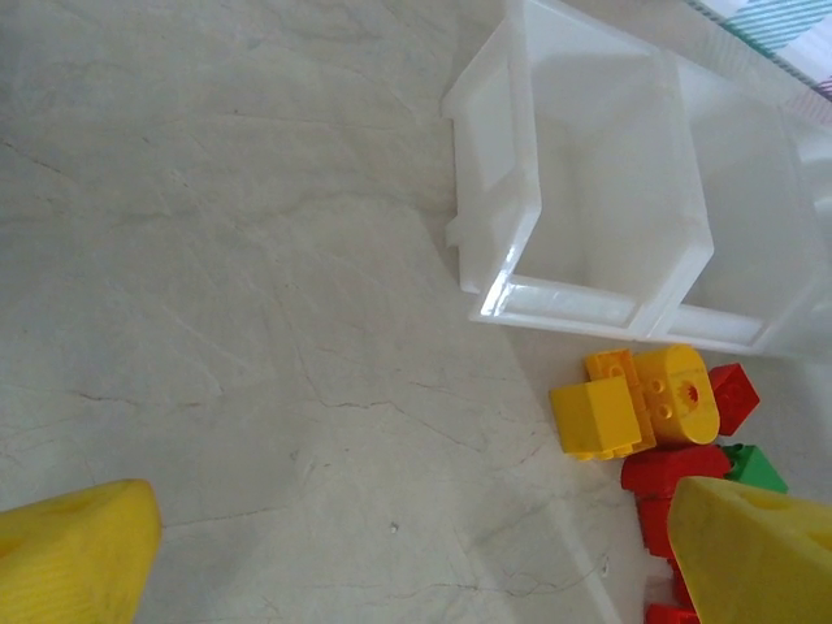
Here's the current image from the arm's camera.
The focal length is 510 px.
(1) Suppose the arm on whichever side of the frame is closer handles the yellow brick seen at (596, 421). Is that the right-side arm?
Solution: Yes
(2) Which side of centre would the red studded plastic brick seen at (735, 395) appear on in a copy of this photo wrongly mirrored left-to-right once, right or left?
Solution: Left
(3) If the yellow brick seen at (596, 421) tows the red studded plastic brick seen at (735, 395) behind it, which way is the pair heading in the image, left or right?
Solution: Left
